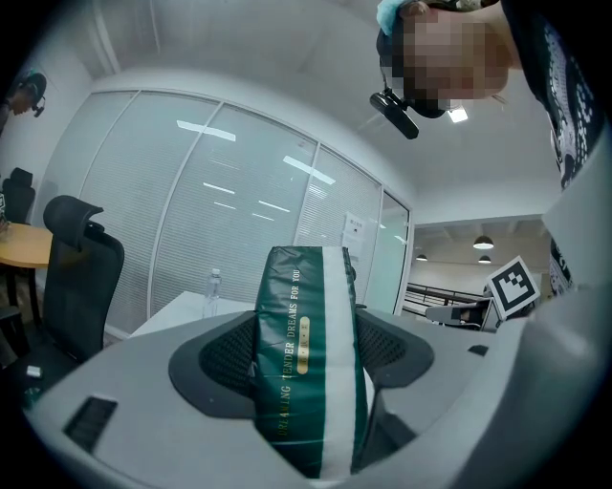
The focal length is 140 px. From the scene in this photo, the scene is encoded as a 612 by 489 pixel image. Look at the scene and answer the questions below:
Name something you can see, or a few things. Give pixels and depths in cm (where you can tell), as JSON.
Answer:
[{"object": "tissue pack", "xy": [309, 363], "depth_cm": 6.7}, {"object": "water bottle", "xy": [210, 290]}]

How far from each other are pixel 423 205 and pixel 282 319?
309.8 cm

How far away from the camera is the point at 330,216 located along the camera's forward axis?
4.792 feet

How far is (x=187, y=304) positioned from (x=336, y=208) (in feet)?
4.809

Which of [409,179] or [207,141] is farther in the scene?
[409,179]

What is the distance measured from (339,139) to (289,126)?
69.2 cm

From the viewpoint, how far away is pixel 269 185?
1192 mm

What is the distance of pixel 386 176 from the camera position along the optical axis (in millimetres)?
1944

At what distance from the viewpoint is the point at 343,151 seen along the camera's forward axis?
1594mm

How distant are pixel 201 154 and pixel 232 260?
3.071ft

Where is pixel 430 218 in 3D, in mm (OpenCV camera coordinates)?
(2180, -408, 2003)

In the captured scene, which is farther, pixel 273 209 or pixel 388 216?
pixel 388 216

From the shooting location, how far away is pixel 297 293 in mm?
95

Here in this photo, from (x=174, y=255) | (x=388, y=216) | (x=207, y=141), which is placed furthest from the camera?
(x=388, y=216)

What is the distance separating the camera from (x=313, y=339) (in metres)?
0.076

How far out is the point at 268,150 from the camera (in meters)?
1.189

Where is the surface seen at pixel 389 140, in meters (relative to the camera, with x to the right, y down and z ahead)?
(1.488, -1.768, 1.995)

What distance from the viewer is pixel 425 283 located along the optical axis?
4.680 m
